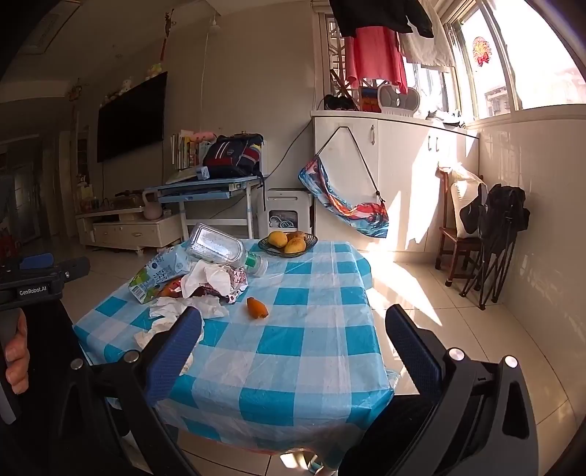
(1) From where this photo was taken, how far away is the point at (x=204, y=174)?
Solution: about 1.21 m
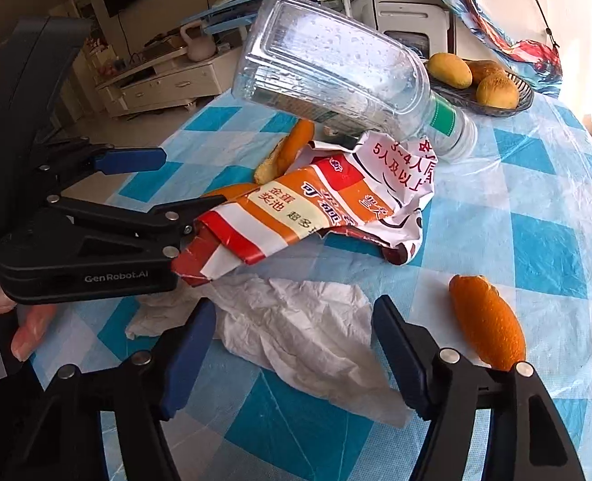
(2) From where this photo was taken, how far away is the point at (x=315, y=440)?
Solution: about 0.09 m
